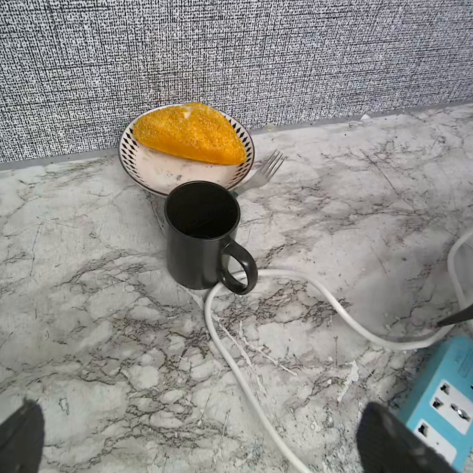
(1) If a gradient fades the image to black at its top edge, which of the power strip or the black mug would be dimmed more?
Solution: The black mug.
(2) After a horizontal flip of this frame, like a selfie preview, where would the power strip appear: left or right?
Solution: Left.
(3) Is it false that the power strip sits right of the photo's centre?
Solution: No.
